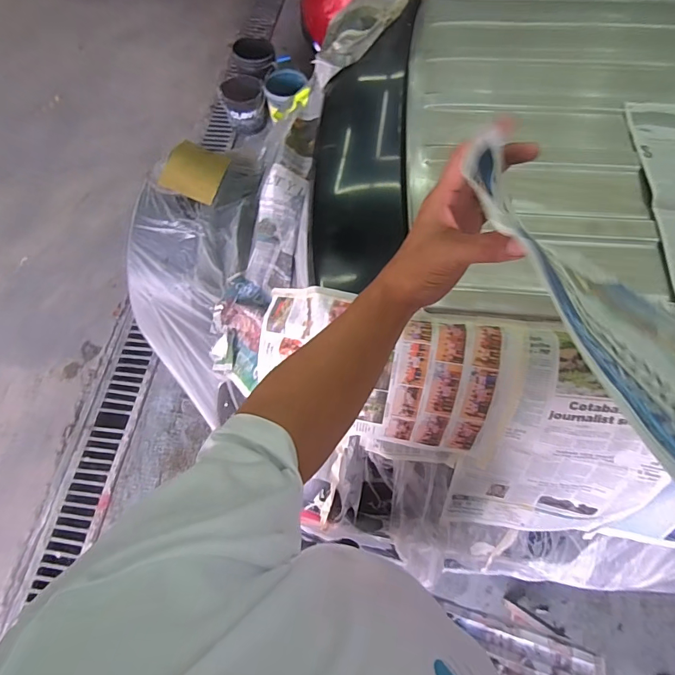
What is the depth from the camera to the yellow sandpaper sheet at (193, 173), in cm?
116.2
